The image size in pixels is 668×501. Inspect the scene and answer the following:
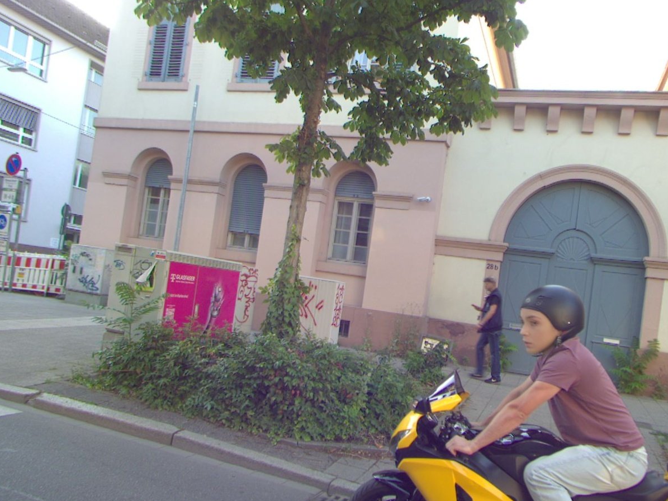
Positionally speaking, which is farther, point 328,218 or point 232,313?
point 328,218

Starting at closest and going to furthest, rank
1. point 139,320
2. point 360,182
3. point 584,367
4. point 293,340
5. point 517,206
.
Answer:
point 584,367 < point 293,340 < point 139,320 < point 517,206 < point 360,182

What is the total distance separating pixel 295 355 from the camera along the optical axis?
540cm

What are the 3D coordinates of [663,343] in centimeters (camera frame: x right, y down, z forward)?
(613, 166, 979)

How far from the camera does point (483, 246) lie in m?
11.2

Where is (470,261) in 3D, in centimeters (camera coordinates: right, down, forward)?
(286, 22, 1132)

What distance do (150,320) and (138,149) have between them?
8495 millimetres

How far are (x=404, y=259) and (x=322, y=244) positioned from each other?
2.03m

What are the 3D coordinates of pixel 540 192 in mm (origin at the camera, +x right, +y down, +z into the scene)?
(4253, -1146, 11137)

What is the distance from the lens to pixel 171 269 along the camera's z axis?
710cm

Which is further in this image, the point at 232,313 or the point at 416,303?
the point at 416,303

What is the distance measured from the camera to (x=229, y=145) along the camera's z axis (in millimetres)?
13395

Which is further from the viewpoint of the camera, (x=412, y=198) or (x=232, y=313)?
(x=412, y=198)

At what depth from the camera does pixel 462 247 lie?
37.2 ft

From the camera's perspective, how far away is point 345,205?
12.9 metres

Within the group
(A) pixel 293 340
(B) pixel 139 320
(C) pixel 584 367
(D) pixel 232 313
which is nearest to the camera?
(C) pixel 584 367

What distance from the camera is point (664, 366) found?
381 inches

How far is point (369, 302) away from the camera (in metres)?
11.6

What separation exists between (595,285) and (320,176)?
676 cm

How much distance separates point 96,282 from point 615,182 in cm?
1188

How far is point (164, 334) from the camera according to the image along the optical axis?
6.19 meters

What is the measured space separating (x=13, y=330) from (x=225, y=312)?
151 inches

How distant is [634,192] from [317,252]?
259 inches
